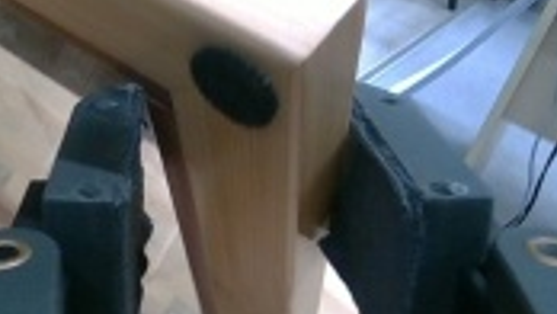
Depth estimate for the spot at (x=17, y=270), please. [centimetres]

6.3 cm.

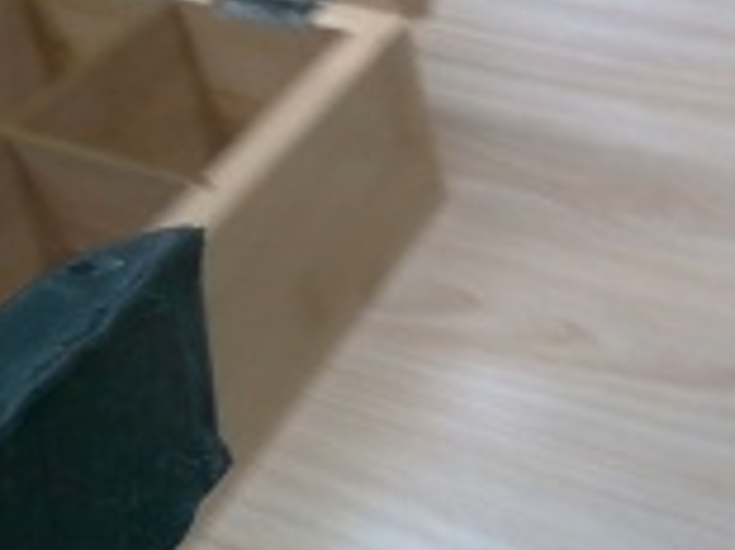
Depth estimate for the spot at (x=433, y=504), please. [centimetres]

27.4 cm.

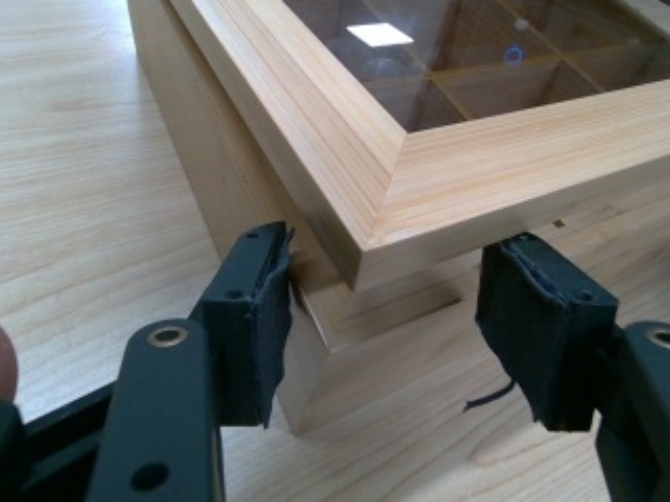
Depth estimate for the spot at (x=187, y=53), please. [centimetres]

15.4 cm.

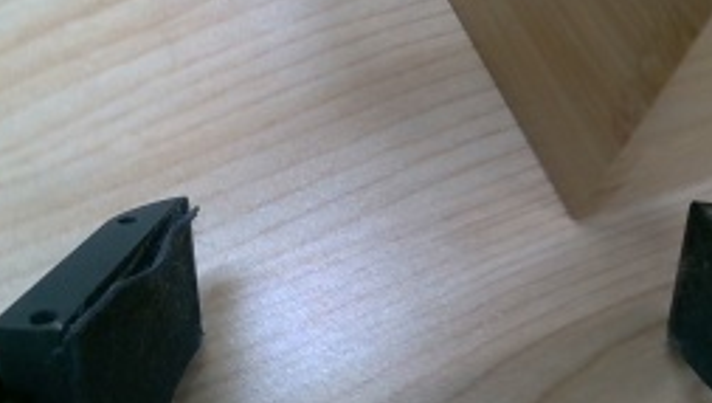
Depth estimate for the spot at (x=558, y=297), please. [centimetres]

10.3 cm.

